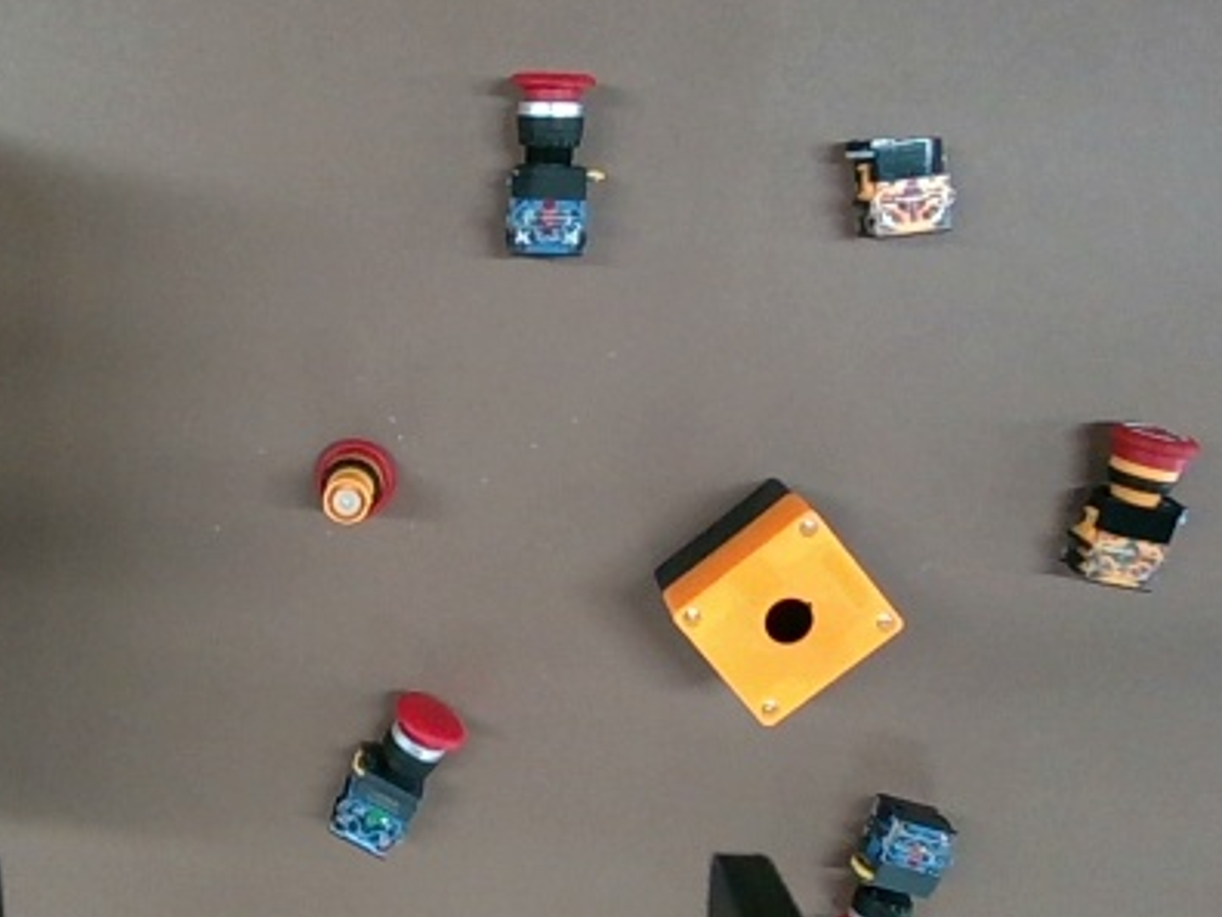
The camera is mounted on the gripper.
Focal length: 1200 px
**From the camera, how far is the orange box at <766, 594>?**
0.53 m.

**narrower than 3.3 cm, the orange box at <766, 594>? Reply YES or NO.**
NO.

